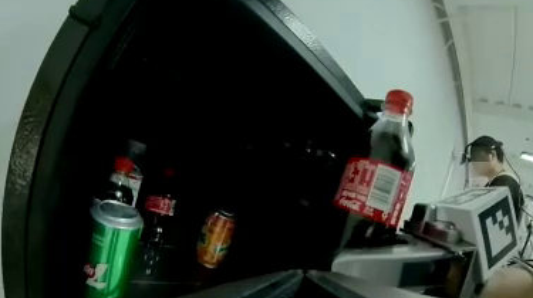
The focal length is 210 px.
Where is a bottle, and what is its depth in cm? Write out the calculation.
Position in the image: (374, 185)
Endpoints: (348, 162), (410, 179)
Size in the image = √((410 - 348)² + (179 - 162)²) = 64 px
True size ≈ 5.4 cm
Distance from the camera = focal length · true size / size in the image = 210 · 5.4 / 64 = 17.7 cm
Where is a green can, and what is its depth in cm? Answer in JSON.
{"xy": [118, 223], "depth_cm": 17.8}
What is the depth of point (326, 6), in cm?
66.3
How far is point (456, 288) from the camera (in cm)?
14.4
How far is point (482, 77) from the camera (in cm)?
188.8
